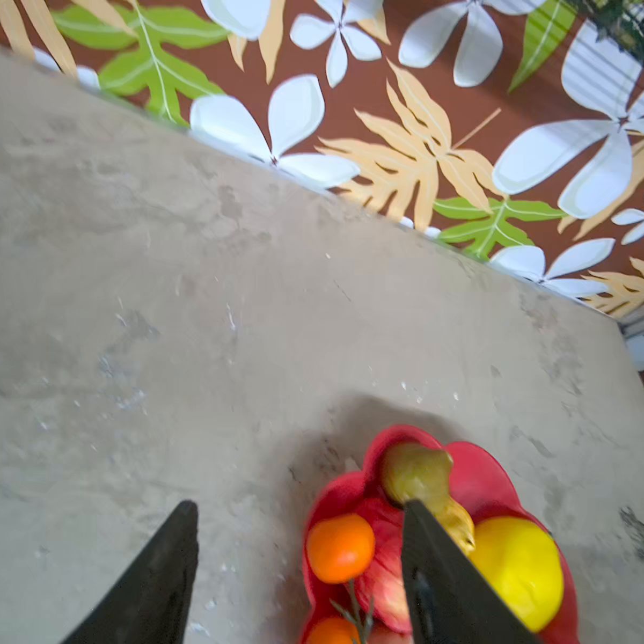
To bring the big lemon located at (516, 557) to the horizontal middle of the image, push it to the left.
The correct sideways move for the gripper to line up with the fruit bowl located at (480, 481) is to the right.
